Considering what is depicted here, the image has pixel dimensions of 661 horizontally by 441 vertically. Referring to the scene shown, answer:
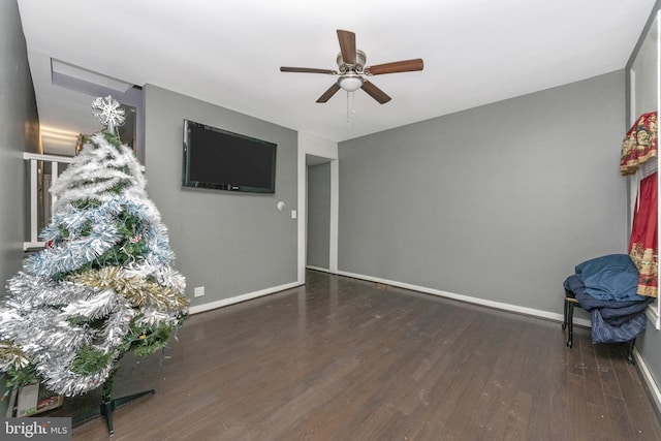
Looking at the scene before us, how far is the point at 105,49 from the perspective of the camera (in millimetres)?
2250

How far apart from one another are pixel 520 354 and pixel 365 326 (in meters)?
1.35

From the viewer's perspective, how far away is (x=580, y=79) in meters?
2.73

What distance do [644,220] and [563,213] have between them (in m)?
0.94

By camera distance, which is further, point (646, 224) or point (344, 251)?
point (344, 251)

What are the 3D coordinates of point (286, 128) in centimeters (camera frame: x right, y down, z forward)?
(-69, -145, 415)

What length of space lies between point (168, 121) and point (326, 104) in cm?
184

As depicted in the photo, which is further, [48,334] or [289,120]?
[289,120]

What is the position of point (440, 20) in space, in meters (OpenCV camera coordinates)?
(0.79, -1.44, 1.90)

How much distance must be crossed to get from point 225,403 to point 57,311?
41.2 inches

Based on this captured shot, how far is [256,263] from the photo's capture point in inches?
149

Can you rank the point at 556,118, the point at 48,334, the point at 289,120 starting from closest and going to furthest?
the point at 48,334, the point at 556,118, the point at 289,120

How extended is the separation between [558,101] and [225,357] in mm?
4206

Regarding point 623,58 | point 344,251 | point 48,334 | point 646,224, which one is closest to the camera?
point 48,334

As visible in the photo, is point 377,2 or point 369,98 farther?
point 369,98

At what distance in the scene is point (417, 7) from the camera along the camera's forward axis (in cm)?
178

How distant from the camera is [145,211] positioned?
1.55 m

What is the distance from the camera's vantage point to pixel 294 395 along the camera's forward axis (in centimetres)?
174

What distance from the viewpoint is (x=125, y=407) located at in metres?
1.61

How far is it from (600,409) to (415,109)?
3.29 meters

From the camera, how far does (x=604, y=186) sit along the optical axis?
8.68ft

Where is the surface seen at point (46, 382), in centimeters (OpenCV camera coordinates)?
(-131, 75, 122)

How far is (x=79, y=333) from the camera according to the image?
126cm
